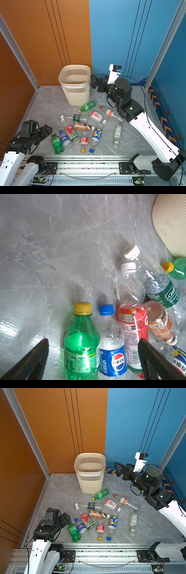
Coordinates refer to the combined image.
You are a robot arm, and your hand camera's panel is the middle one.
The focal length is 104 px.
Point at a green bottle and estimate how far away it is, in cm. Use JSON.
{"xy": [81, 339], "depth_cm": 16.1}
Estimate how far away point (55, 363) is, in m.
0.196
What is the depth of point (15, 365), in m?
0.064
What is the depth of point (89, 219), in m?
0.225
